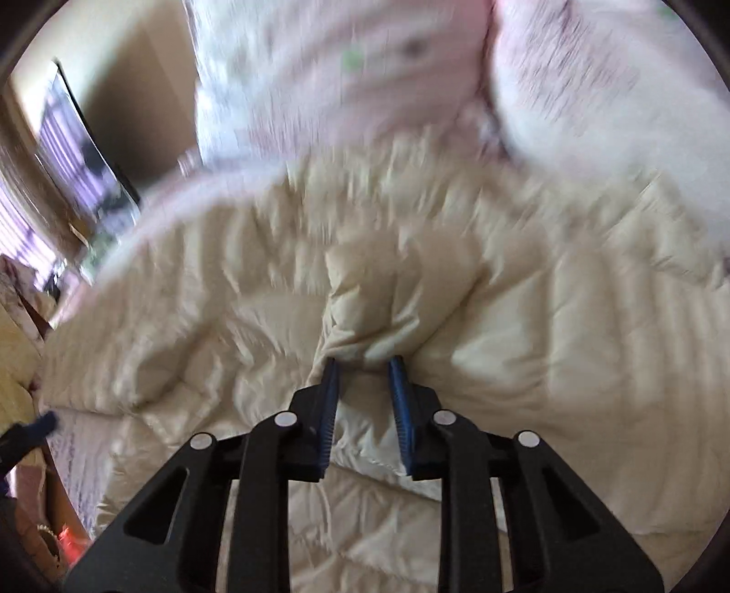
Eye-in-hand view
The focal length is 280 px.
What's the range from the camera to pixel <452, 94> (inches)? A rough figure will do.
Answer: Depth: 8 inches.
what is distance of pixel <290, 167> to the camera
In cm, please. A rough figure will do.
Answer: The camera is 21 centimetres from pixel <290, 167>.
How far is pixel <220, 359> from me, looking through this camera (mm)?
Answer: About 141 millimetres from the camera.
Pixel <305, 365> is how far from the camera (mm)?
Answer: About 130 millimetres.
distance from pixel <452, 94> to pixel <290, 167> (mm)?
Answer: Somewhere around 170 millimetres.
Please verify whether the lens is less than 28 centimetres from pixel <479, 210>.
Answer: Yes
